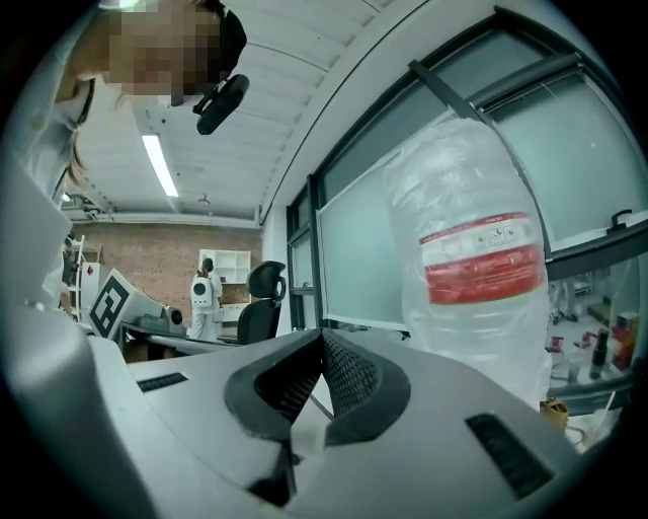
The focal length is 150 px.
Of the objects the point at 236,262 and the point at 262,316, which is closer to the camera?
the point at 262,316

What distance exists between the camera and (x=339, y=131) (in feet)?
4.213

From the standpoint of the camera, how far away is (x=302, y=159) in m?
1.669

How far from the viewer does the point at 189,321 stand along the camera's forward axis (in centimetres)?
226.8

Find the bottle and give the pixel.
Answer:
(477, 274)

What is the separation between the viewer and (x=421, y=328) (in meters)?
0.205

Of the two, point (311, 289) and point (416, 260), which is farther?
point (311, 289)

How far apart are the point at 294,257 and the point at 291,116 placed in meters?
1.966

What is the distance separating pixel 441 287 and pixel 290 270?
2.431 m

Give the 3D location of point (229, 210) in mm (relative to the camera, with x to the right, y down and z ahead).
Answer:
(-2034, -1011, 2924)

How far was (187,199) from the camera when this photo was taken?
225.8cm

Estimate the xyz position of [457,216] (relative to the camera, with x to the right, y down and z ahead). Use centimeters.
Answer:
(17.2, -5.3, 15.8)

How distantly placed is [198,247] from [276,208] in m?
1.818

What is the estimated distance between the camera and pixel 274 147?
5.596ft

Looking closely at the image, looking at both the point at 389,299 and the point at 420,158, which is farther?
the point at 389,299

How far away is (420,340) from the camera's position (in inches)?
8.05

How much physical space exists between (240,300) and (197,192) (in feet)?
7.226

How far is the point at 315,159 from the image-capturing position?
1.671m
